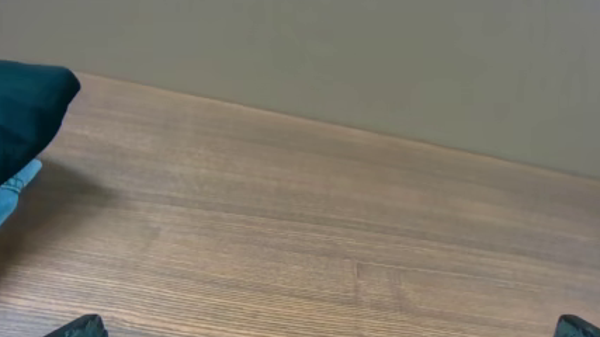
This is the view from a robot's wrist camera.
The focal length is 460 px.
far object pixel 488,280 vs pixel 444,323 - pixel 488,280
greater camera distance (pixel 205,212, pixel 403,190) - pixel 403,190
distance from camera to pixel 565,214 - 0.53 meters
depth to pixel 278,128 - 0.57 meters
measured depth of pixel 415,142 - 0.62 meters
measured distance pixel 488,280 to pixel 403,190 - 0.14 meters
Euclidean pixel 565,214–pixel 205,212 - 0.43 meters
pixel 444,323 ↔ pixel 415,142 distance - 0.33 meters
